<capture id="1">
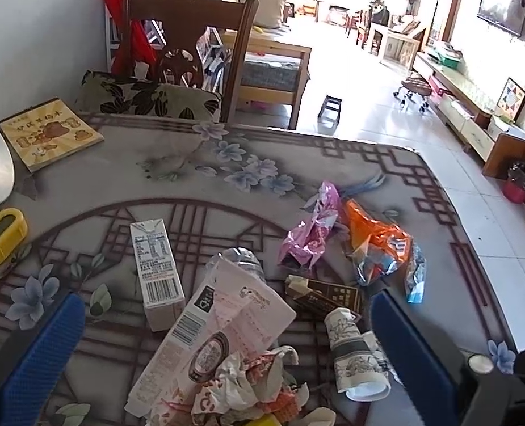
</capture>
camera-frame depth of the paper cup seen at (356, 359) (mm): 295
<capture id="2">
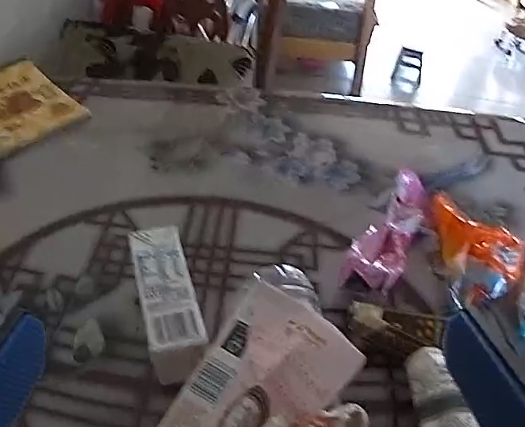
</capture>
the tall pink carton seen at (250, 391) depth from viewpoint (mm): 258
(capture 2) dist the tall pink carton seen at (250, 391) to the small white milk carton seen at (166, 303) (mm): 100
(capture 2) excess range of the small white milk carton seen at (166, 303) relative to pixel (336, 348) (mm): 47
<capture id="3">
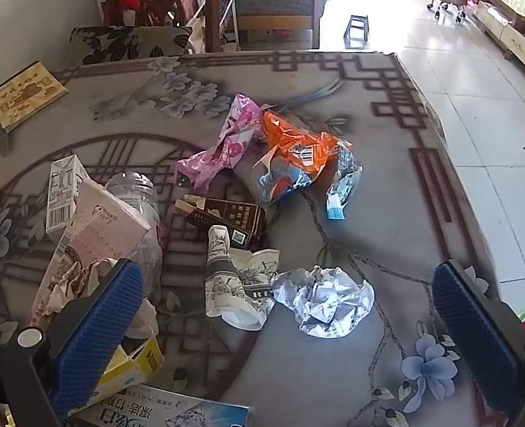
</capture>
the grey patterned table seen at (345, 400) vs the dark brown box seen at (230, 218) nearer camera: grey patterned table
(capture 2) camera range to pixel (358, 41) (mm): 2095
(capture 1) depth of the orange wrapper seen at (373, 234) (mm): 421
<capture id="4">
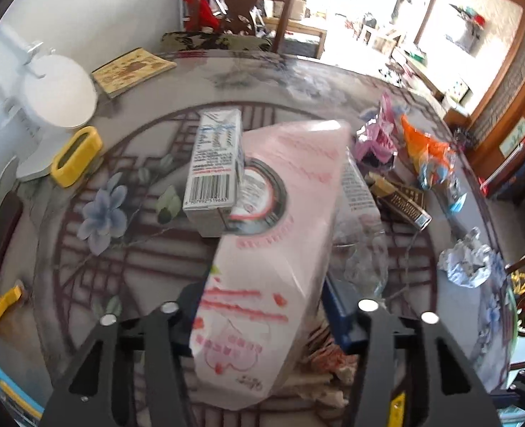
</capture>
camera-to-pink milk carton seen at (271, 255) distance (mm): 82
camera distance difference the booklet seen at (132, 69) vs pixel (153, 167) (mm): 116
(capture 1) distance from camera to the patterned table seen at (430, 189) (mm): 611
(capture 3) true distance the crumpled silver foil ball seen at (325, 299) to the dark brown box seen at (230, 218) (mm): 130
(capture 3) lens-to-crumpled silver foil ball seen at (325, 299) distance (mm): 258
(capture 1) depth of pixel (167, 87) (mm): 796
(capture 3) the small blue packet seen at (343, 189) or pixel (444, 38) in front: small blue packet seen at (343, 189)
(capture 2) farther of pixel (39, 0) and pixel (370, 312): pixel (39, 0)
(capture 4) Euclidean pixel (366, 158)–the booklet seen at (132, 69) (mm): 490
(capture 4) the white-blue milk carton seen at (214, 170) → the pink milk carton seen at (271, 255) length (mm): 102
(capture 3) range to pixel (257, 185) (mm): 380
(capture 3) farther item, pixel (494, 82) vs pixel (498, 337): pixel (494, 82)
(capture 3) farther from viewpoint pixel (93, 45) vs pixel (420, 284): pixel (93, 45)
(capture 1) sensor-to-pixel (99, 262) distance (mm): 383
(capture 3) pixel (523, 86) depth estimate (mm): 1833
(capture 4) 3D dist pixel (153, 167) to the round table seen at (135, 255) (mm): 103
